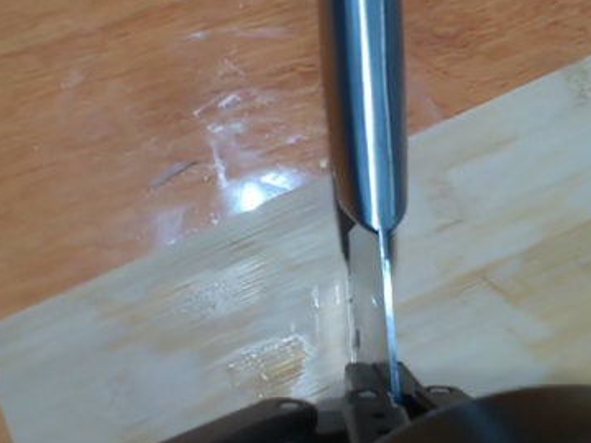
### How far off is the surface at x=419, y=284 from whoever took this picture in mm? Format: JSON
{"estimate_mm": 268}

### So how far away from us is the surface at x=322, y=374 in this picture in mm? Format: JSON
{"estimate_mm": 265}

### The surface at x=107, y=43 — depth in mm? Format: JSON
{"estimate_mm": 300}

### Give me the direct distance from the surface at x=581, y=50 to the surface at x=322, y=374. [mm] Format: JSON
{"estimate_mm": 162}

